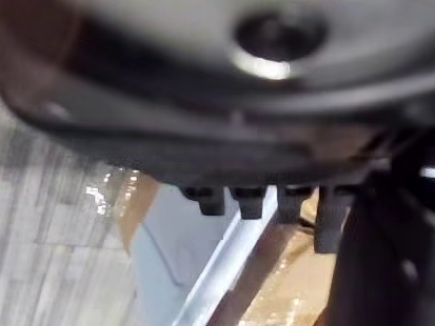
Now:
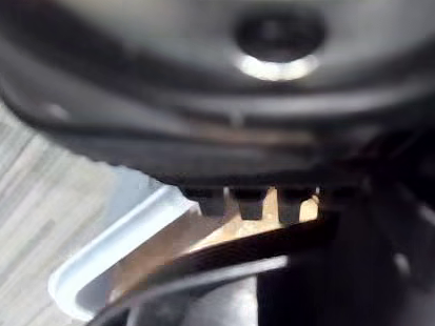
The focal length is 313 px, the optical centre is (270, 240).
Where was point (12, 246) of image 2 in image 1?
out of view
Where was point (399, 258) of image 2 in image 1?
on the gripper
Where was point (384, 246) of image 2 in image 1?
on the gripper
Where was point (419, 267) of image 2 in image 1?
on the gripper
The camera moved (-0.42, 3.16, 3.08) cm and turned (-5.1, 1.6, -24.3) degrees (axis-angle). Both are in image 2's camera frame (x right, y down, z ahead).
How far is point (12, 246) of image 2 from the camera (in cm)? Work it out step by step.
In image 1: out of view, so can't triangulate
Depth ≈ 98.4 cm
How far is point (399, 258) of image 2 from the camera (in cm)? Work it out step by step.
In image 1: it moves with the camera, so can't triangulate
Depth ≈ 4.1 cm
